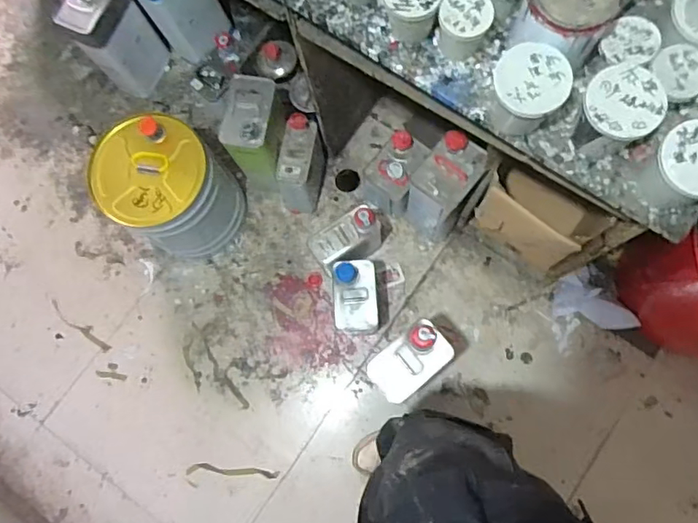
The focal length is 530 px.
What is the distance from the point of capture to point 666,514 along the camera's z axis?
119.6cm

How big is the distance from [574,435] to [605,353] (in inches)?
8.25

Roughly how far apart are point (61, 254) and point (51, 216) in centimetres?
10.5

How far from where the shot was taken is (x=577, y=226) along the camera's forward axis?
126.7 centimetres

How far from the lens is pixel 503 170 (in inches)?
50.36

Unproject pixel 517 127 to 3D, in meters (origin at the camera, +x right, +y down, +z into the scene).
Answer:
(0.228, -0.181, 0.715)

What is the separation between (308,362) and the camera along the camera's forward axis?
1.349 meters

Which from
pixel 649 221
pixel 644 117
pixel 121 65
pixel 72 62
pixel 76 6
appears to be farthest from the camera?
pixel 72 62

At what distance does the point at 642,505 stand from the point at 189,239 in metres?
1.257

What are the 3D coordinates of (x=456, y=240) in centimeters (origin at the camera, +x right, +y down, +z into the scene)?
(28.2, -5.6, 138.0)

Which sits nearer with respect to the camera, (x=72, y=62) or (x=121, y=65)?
(x=121, y=65)

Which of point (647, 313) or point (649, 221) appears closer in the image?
point (649, 221)

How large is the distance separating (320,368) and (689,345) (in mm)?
889

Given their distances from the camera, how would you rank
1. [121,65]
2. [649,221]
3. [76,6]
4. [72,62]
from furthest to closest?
[72,62], [121,65], [76,6], [649,221]

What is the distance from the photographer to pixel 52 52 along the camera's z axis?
1448mm

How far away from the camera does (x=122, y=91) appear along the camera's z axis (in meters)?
1.430

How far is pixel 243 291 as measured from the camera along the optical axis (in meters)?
1.394

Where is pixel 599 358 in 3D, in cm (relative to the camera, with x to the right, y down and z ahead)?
(60.6, 23.6, 127.4)

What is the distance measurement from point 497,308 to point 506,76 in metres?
0.792

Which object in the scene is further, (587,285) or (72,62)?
(72,62)

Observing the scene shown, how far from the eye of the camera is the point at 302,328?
1355 mm

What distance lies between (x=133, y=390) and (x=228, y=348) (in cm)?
26.5

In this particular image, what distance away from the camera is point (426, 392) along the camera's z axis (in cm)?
128.1
